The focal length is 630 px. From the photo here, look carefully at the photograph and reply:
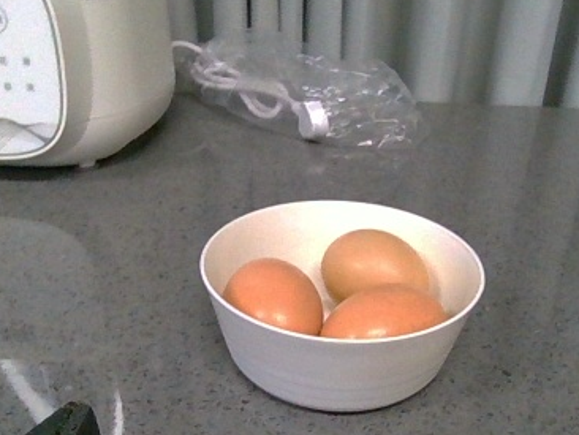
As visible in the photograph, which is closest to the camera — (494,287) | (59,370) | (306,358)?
(306,358)

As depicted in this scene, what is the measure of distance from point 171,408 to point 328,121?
1.119ft

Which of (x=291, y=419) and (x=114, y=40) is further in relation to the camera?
(x=114, y=40)

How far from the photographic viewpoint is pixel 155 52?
501 mm

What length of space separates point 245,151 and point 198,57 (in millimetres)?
177

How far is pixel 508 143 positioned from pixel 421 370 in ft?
1.250

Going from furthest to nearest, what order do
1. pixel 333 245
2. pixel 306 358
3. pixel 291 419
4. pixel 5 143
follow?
pixel 5 143
pixel 333 245
pixel 291 419
pixel 306 358

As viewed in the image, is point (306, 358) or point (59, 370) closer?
point (306, 358)

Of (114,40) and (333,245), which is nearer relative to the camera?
(333,245)

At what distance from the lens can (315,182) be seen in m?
0.471

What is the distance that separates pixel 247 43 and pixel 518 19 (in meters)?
0.273

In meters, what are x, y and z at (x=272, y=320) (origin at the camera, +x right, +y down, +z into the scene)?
(-0.007, 0.040, 0.243)

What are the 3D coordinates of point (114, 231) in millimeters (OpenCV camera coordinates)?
(-108, 9, 389)

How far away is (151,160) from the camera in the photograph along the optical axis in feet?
1.646

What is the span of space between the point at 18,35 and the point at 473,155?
354mm

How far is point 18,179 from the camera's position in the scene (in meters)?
0.461

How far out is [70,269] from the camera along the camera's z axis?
0.346 meters

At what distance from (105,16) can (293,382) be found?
30.0cm

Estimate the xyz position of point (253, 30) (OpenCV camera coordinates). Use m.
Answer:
(-0.036, -0.186, 0.653)

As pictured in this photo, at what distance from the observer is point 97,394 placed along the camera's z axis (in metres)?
0.254

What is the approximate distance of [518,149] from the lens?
0.549 m

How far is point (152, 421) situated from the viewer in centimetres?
24.1

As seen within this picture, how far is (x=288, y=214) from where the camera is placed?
309mm
